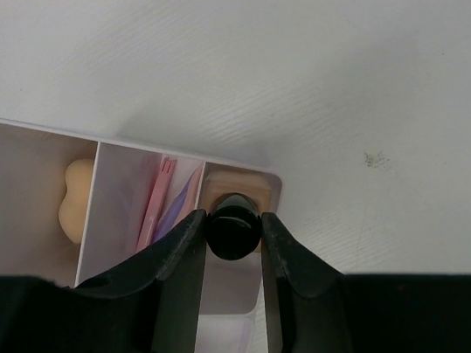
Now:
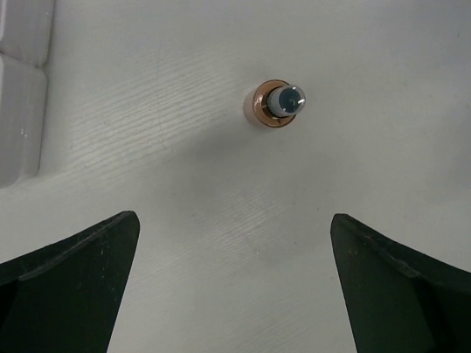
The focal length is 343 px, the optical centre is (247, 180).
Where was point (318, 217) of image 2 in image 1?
out of view
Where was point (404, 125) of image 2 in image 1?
out of view
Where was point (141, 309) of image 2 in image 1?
out of view
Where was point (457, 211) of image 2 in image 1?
out of view
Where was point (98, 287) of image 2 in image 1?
on the gripper
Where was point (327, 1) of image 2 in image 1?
out of view
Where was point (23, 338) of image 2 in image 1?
on the gripper
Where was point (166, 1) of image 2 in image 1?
[368, 190]
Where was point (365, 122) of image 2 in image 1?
out of view
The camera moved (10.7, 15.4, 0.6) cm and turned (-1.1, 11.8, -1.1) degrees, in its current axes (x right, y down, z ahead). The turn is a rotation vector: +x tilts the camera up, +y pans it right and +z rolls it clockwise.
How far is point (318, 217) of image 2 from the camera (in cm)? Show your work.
Same point in image 1: out of view, so can't triangulate
Depth ≈ 33.1 cm
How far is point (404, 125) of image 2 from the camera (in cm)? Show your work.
Same point in image 1: out of view, so can't triangulate
Depth ≈ 33.1 cm
